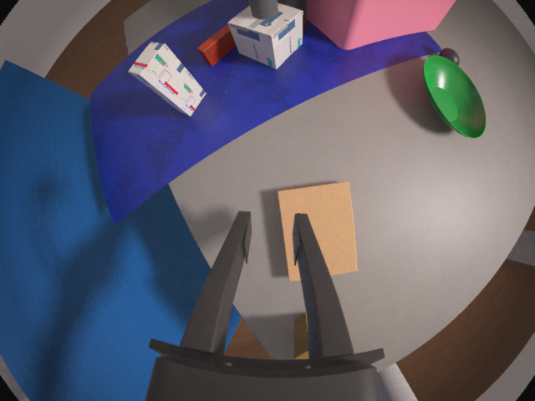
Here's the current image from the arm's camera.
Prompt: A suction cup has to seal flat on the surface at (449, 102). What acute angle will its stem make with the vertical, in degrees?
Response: 1°

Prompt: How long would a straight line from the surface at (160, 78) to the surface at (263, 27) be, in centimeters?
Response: 13 centimeters

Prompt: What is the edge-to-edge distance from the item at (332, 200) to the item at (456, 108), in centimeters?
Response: 16 centimeters

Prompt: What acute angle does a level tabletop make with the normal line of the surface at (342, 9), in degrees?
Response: 0°

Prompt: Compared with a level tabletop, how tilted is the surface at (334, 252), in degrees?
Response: 0°

